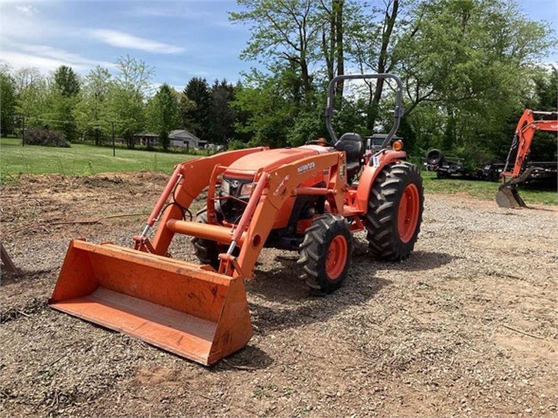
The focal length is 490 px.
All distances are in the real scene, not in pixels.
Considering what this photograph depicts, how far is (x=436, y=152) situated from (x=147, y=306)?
20.7 metres

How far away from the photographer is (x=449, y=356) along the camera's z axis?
12.4ft

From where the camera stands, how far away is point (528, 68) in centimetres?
2811

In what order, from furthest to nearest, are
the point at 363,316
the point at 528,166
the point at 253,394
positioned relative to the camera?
the point at 528,166, the point at 363,316, the point at 253,394

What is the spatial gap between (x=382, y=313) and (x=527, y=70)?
27.8 m

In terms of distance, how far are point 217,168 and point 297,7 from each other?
23.3m

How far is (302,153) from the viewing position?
5656 mm

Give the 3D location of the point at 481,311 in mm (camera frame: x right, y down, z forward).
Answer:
(1979, 999, 4836)

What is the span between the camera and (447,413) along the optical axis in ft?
10.0

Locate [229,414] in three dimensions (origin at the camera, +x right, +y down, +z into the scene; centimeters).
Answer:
(-30, 123, 295)

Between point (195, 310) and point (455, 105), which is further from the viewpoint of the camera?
point (455, 105)

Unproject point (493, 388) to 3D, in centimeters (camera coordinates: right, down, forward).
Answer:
(146, 122, 336)

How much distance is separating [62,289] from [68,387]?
1.50m

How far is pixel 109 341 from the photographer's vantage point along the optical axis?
3.72 metres

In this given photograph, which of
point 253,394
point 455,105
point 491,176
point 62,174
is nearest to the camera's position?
point 253,394

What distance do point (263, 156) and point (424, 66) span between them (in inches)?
854

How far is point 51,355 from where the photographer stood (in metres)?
3.52

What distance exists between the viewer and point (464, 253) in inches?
289

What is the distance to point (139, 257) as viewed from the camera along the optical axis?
163 inches

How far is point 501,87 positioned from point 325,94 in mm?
8893

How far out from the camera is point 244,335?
3.68 meters

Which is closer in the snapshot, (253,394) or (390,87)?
(253,394)

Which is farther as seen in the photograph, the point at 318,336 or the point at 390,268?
the point at 390,268
